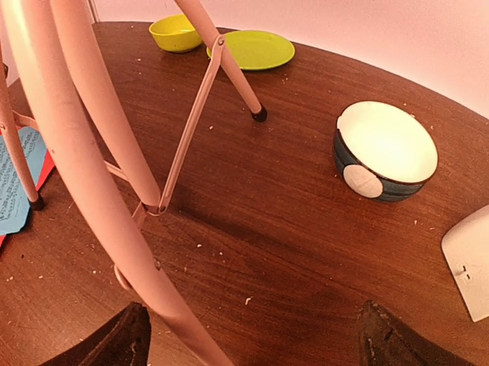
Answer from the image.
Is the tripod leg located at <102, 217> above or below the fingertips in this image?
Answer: In the image, the tripod leg located at <102, 217> is above the fingertips.
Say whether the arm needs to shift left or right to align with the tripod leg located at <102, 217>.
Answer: My answer: left.
